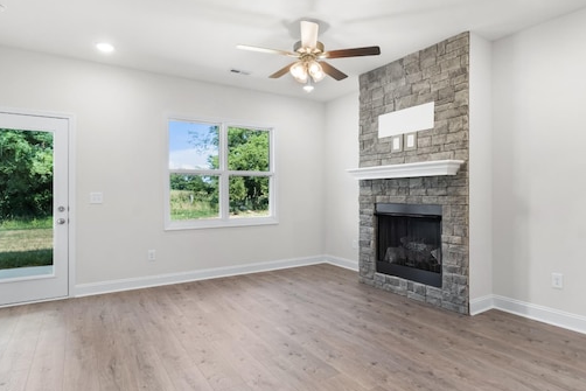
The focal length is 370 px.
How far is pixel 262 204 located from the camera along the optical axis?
18.7ft

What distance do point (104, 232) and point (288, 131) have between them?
298cm

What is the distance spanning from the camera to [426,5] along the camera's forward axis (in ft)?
9.98

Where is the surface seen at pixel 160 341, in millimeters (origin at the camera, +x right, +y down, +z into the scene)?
(-1072, 1186, 3006)

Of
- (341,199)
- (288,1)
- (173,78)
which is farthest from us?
(341,199)

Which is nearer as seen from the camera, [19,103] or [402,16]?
[402,16]

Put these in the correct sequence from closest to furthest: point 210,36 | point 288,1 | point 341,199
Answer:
point 288,1 < point 210,36 < point 341,199

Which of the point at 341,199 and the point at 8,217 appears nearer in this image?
the point at 8,217

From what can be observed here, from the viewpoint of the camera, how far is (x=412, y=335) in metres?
3.01

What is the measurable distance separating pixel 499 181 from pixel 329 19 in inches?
91.1

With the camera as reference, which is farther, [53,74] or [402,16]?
[53,74]

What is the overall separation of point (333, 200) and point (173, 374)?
13.1 feet

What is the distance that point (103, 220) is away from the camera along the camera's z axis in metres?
4.48

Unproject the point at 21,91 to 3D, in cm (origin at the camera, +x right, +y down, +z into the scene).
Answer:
(-293, -112, 408)

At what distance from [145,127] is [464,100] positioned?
3.77 meters

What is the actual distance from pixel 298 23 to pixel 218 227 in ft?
9.73

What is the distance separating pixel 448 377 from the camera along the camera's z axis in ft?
7.62

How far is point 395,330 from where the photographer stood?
10.2 ft

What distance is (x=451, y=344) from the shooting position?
281 cm

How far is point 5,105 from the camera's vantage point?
4001 mm

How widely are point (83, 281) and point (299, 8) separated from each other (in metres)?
3.81

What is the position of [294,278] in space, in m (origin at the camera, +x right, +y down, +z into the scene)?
(0.03, 1.15, 5.07)

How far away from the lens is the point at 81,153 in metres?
4.36
